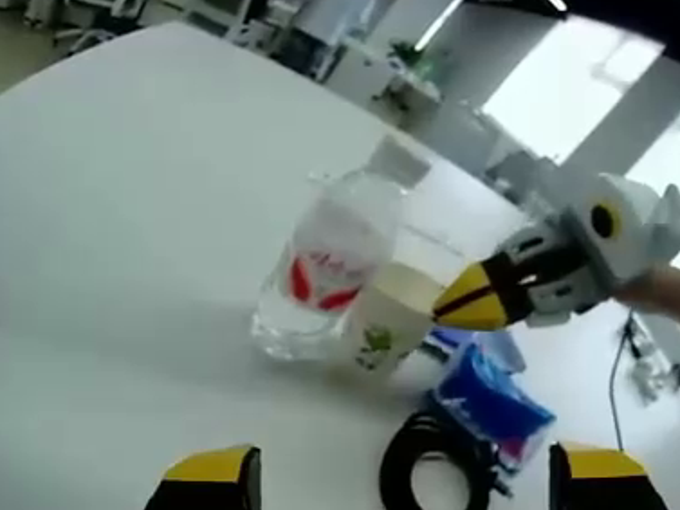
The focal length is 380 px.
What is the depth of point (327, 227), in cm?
21.3
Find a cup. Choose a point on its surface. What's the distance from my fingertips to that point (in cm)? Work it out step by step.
Where the fingertips would meet: at (385, 435), depth: about 12.4 cm
Cup: at (388, 316), depth: about 27.0 cm
Ahead = object depth - fingertip depth = 27.0 - 12.4 = 14.6 cm
Right of the fingertips: about 0.0 cm
Down from the fingertips: about -3.1 cm
Distance = sqrt(ahead^2 + right^2 + down^2) = sqrt(14.6^2 + 0.0^2 + (-3.1)^2) = 14.9 cm
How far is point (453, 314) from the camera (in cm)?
26.3
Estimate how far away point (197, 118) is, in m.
0.442
